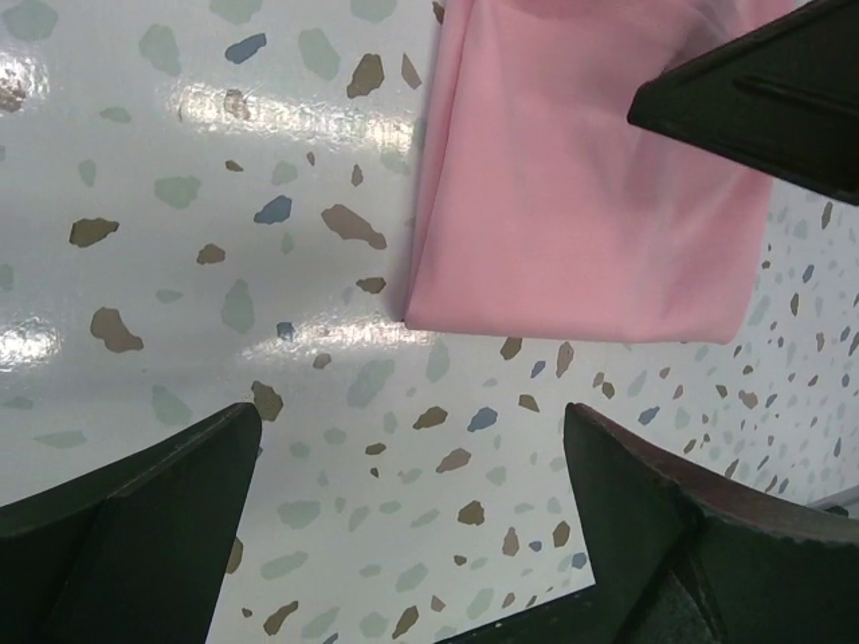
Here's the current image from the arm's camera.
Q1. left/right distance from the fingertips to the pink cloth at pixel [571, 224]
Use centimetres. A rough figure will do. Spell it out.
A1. right: seven centimetres

